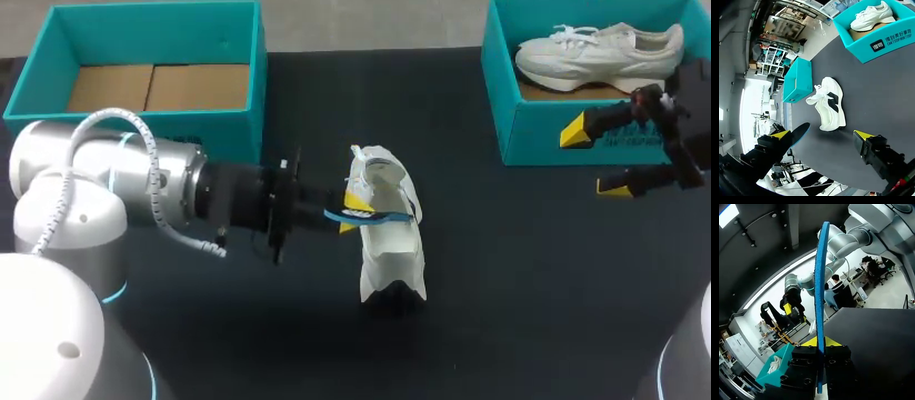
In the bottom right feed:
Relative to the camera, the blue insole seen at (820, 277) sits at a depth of 0.07 m.
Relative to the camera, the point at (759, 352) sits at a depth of 2.28 m.
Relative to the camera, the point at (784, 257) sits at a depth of 2.82 m.
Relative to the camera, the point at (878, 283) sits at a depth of 2.84 m.
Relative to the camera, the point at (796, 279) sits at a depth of 0.52 m.
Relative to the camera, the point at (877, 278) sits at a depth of 2.68 m.
